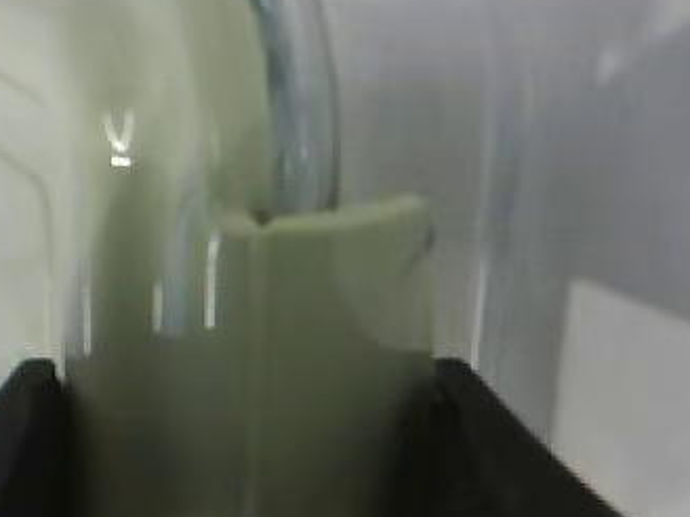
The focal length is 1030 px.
The camera sees the box seen at [200, 328] at a depth of 0.093 metres.
Taking depth into account, the box seen at [200, 328] and the spot at pixel [535, 333] are 0.073 metres apart.
Along the camera's viewing axis, the spot at pixel [535, 333] is 0.154 metres out.
The z-distance from the camera to the spot at pixel [541, 148] is 0.145 metres.
The range from the camera to the spot at pixel [644, 331] is 0.137 metres.
The camera is separated from the spot at pixel [139, 286] by 0.096 metres.
